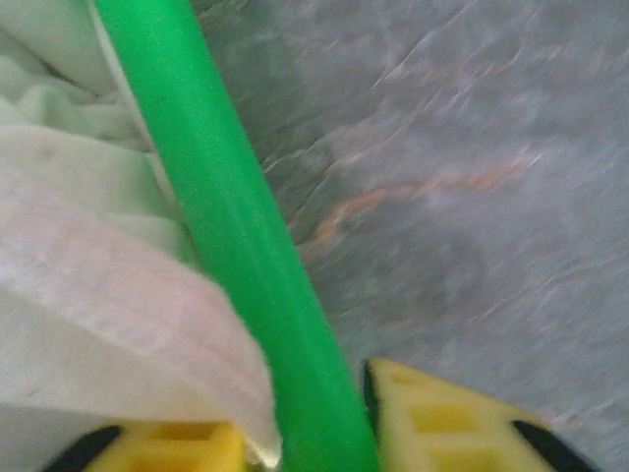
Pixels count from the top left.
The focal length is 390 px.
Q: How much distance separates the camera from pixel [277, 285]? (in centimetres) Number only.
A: 7.5
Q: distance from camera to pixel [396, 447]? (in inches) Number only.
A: 2.4
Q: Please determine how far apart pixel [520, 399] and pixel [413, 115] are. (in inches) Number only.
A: 4.6
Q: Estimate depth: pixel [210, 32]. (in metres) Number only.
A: 0.162
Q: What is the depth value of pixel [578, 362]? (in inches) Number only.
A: 5.6
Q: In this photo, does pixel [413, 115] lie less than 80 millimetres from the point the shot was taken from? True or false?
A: False.
